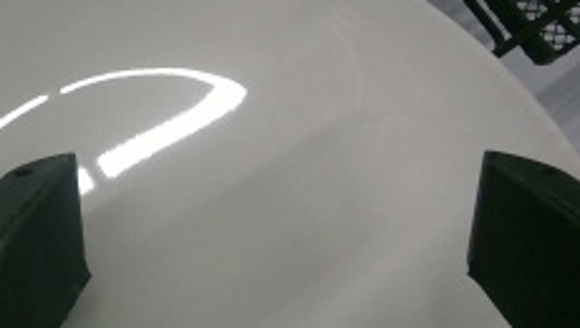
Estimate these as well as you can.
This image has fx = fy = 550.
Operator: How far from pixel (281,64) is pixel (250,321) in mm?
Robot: About 65 mm.
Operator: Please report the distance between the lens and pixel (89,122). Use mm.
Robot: About 127 mm.
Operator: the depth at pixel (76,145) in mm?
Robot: About 125 mm.
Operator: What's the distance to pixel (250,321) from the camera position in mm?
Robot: About 127 mm.
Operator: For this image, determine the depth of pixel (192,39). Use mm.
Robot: About 137 mm.
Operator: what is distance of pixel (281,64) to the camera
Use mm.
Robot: About 143 mm.
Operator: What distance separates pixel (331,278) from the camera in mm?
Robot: About 137 mm.
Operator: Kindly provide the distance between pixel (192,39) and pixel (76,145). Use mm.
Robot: About 39 mm.
